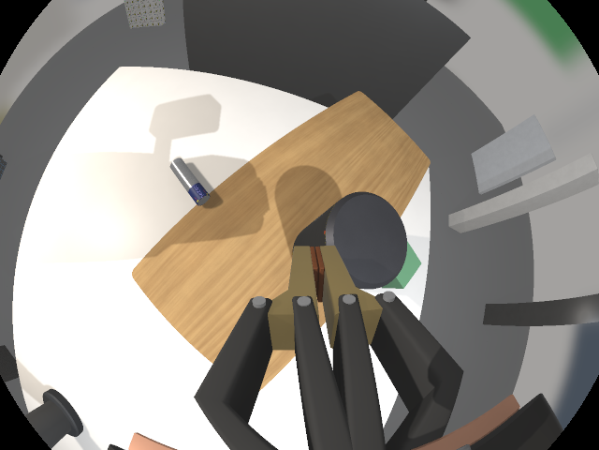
| camera depth of the surface at <424, 278> (cm) | 28.0 |
| depth at the battery @ <189, 182> (cm) | 20.8 |
| distance between the surface at <424, 40> and the battery @ <189, 182> (cm) | 57.4 |
| the can @ <361, 238> depth (from camera) (cm) | 14.1 |
